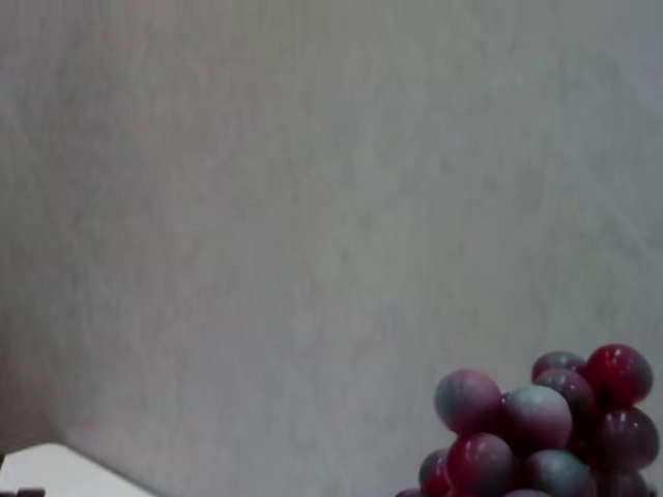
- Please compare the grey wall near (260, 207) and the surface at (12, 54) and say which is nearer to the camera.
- the grey wall near (260, 207)
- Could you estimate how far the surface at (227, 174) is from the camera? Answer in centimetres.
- approx. 70.6 centimetres
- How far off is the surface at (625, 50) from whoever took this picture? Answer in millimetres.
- approx. 494 millimetres
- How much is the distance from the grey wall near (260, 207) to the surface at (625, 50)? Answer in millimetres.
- approx. 380 millimetres
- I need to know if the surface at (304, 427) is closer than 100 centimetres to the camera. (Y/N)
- Y
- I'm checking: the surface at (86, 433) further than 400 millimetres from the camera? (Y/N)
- Y
